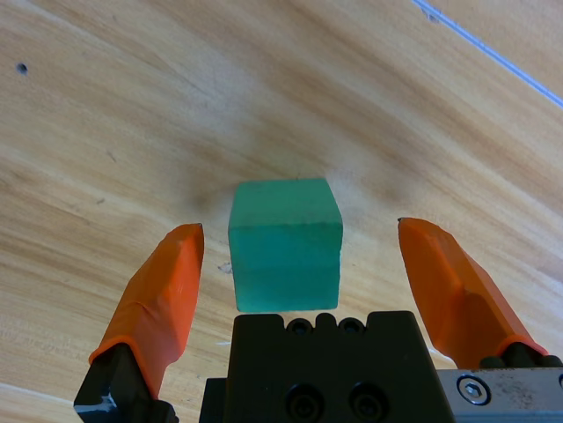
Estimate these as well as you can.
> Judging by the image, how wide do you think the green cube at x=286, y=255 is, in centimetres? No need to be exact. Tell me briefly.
Roughly 4 centimetres.
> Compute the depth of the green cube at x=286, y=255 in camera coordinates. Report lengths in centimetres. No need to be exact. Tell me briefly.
Maybe 13 centimetres.
